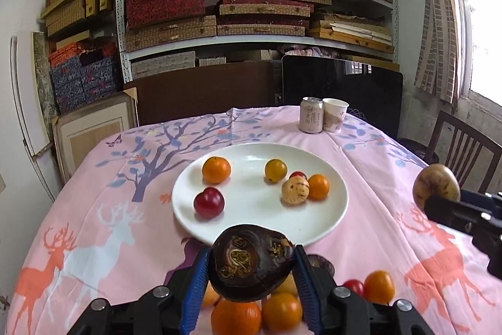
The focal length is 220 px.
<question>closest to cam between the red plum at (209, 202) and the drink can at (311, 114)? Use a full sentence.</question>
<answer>Between the red plum at (209, 202) and the drink can at (311, 114), the lens is nearest to the red plum.</answer>
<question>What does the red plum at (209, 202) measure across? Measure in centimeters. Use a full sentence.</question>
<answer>The real-world width of the red plum at (209, 202) is close to 4.2 centimetres.</answer>
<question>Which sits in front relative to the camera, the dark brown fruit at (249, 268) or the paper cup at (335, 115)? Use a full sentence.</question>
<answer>In the depth comparison of the dark brown fruit at (249, 268) and the paper cup at (335, 115), the closer one is the dark brown fruit.</answer>
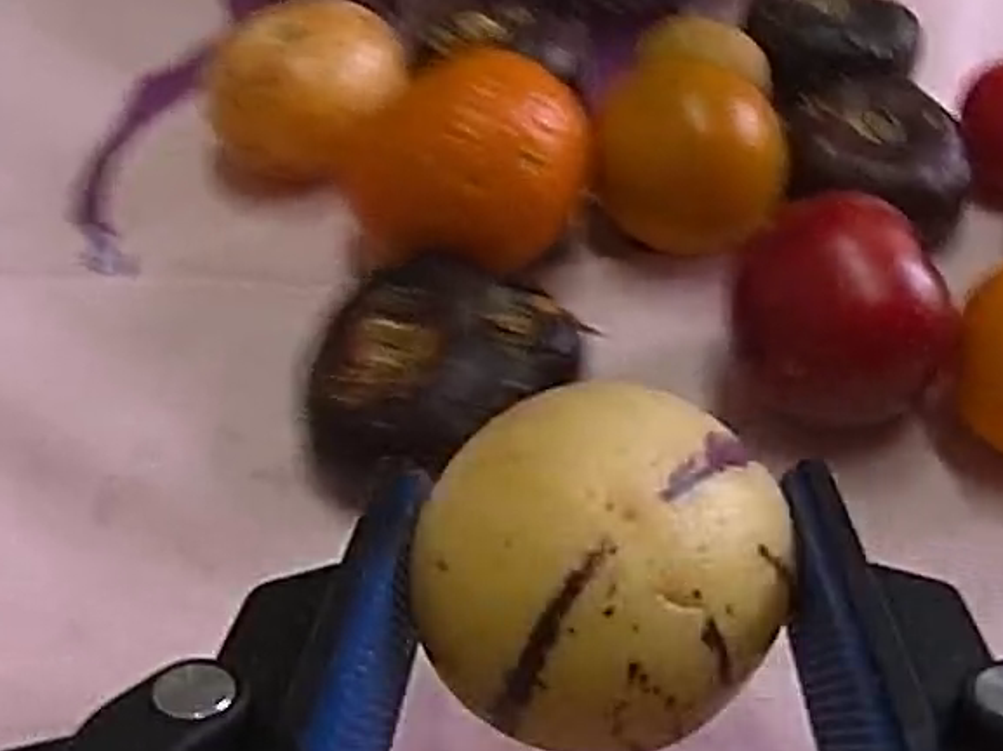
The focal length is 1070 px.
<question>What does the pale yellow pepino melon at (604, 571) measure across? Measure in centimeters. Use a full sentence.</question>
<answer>The real-world width of the pale yellow pepino melon at (604, 571) is close to 3.7 centimetres.</answer>
